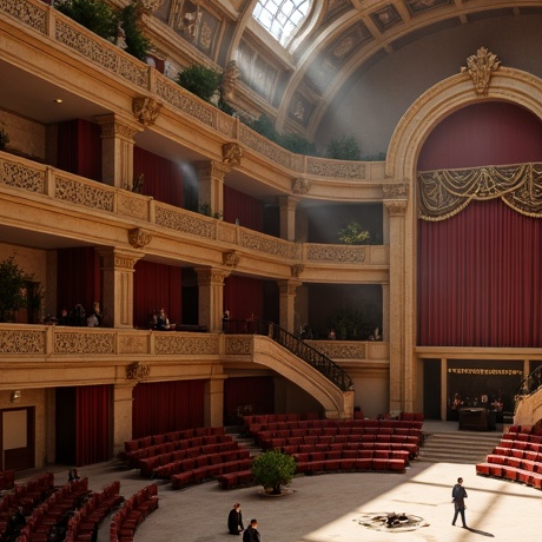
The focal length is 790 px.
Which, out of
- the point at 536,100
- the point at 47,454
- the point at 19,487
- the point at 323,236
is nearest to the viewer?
the point at 19,487

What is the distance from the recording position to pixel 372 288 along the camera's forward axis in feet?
104

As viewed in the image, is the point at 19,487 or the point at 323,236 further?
the point at 323,236

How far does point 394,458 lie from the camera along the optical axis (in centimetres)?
2235

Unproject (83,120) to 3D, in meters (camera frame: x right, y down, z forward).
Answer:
(-4.83, -3.96, 20.90)

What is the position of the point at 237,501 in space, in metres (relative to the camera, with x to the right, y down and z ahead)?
(-0.66, 5.03, 18.62)

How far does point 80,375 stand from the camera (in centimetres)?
1975

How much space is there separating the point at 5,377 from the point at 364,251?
1544 centimetres

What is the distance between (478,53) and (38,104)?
51.5 feet

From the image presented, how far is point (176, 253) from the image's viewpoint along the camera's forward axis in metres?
23.1

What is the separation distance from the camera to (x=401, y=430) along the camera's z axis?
2484cm

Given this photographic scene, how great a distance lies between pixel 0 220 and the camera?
1731 cm

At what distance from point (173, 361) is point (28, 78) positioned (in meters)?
8.85

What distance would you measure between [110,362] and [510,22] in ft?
67.6

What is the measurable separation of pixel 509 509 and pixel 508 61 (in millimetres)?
19122

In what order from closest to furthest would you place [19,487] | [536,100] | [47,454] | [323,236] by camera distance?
[19,487] → [47,454] → [536,100] → [323,236]

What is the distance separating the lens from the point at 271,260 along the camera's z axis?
27.9 m

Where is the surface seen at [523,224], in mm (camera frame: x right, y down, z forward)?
(9349, -1706, 28363)

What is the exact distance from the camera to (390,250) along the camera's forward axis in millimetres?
29502

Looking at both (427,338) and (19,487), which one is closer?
(19,487)

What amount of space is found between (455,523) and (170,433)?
9146mm

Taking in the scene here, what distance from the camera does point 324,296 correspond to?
32.3 m

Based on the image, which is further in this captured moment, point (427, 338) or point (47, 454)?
point (427, 338)
